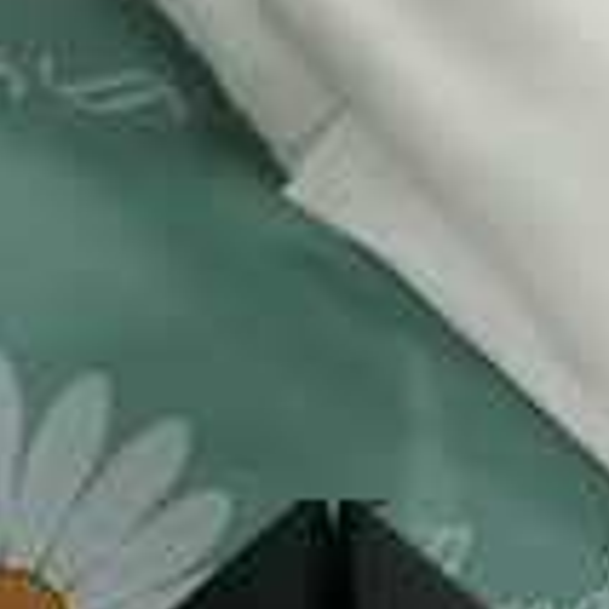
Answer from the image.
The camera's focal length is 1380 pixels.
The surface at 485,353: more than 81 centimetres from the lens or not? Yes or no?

no

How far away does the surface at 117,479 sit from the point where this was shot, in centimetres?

Around 27.8 centimetres.

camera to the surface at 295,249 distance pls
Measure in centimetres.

30.1 centimetres, roughly.

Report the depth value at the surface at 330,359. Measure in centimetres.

Around 30.7 centimetres.

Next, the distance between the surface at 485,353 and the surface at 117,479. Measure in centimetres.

9.6 centimetres or so.

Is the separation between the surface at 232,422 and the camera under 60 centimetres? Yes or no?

yes

